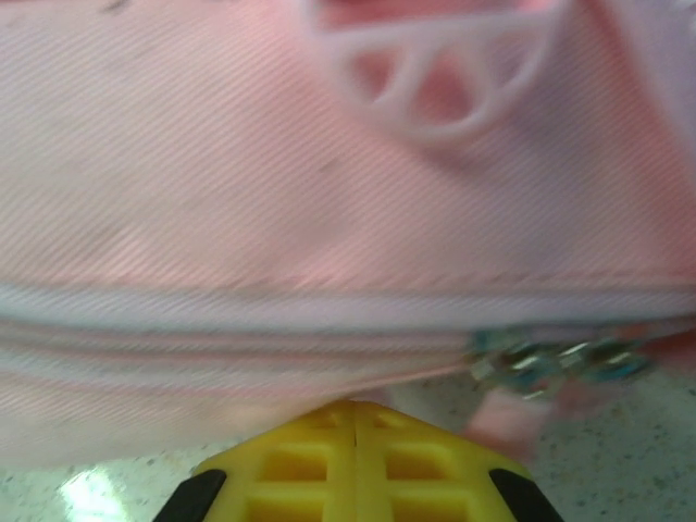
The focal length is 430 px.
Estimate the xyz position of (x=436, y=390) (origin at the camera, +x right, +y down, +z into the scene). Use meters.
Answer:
(0.036, 0.053, 0.178)

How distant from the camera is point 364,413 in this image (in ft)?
0.272

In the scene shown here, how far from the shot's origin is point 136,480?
17.3cm

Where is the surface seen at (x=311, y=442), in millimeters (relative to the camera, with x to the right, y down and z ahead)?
(-6, 30, 72)

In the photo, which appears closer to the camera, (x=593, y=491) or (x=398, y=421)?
(x=398, y=421)

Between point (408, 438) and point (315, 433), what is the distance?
0.053 feet

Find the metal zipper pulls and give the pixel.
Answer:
[555, 364]

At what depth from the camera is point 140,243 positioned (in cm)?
6.6

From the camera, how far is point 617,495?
153 mm

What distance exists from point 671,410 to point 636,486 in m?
0.034

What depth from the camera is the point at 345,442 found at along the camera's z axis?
7.1cm

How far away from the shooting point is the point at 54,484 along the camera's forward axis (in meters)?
0.175

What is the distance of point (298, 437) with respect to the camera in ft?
0.239

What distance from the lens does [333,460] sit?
0.218 feet

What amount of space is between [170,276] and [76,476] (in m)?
0.164

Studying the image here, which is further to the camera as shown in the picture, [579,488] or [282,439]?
[579,488]

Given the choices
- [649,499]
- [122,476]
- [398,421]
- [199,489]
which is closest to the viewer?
[199,489]

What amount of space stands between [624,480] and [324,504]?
151 millimetres
